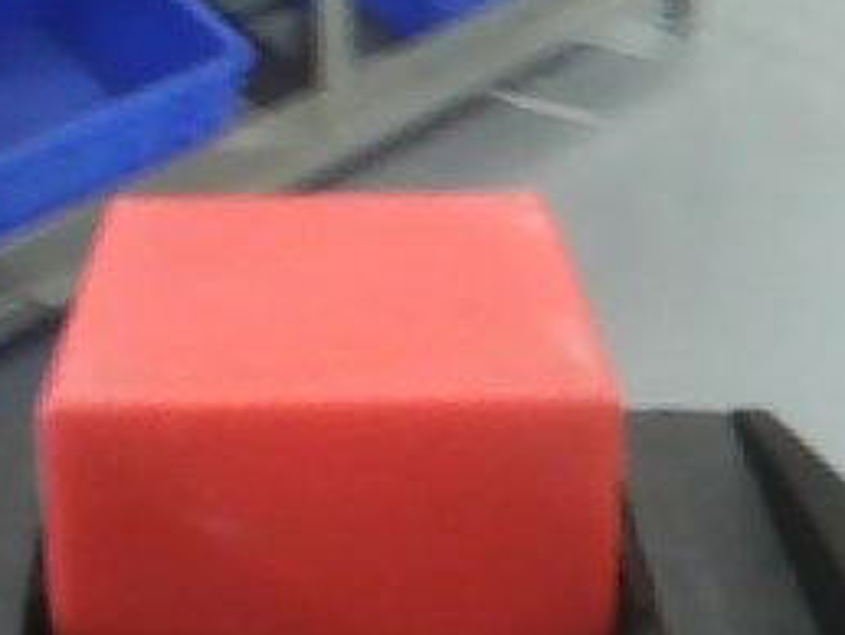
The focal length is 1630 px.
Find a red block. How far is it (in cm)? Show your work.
Location: (338, 433)
Endpoints: (47, 535), (617, 535)
Size in the image = 617 − 47 = 570 px
Real size ≈ 3.3 cm
Distance from the camera = focal length × real size / size in the image = 1630 × 3.3 / 570 = 9.4 cm
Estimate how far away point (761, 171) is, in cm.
177.4
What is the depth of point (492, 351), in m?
0.09
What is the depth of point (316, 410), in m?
0.09
